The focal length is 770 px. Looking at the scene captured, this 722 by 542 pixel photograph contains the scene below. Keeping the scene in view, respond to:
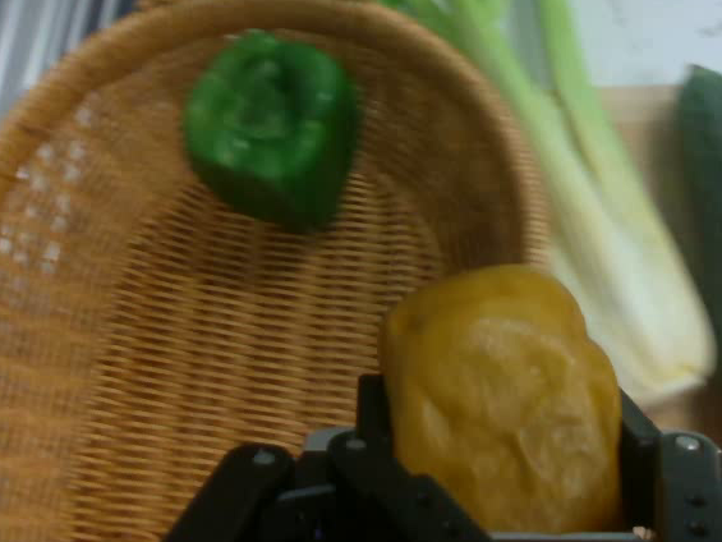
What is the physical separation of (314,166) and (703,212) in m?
0.163

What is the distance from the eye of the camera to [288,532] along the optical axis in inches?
5.06

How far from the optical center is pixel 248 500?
0.381 ft

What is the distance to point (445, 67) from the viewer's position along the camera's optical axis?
1.071 feet

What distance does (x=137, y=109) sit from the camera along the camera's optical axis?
1.337 ft

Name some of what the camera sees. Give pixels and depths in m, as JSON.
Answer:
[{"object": "yellow pepper", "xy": [504, 395], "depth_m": 0.142}]

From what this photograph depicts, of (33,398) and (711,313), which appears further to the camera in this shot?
(33,398)

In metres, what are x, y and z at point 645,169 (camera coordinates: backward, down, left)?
(-0.361, -0.047, -0.132)

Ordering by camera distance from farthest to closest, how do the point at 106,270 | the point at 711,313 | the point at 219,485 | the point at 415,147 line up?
the point at 106,270 → the point at 415,147 → the point at 711,313 → the point at 219,485

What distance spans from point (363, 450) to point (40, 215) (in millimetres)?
316

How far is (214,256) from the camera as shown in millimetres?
404

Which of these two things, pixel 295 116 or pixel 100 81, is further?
pixel 100 81

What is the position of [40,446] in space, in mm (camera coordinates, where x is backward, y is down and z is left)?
(-372, 84, 153)

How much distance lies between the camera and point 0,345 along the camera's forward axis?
1.226ft

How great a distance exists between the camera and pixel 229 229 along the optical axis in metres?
0.408

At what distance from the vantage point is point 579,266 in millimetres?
321

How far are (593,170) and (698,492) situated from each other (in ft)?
0.812

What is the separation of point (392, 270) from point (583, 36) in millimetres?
162
